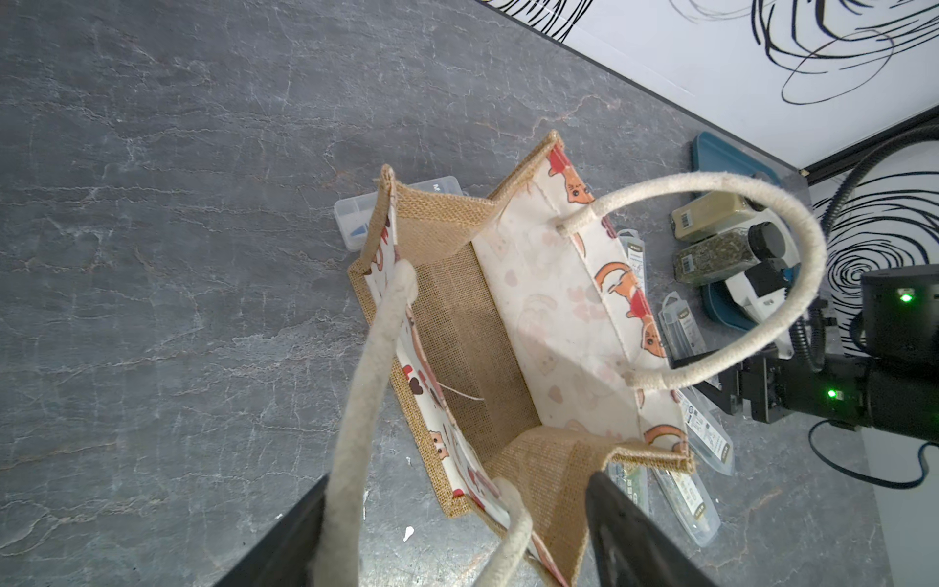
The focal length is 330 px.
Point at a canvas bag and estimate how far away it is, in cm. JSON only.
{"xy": [516, 258], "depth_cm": 29.1}
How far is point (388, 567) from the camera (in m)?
0.256
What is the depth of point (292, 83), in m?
0.311
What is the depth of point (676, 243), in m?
0.468
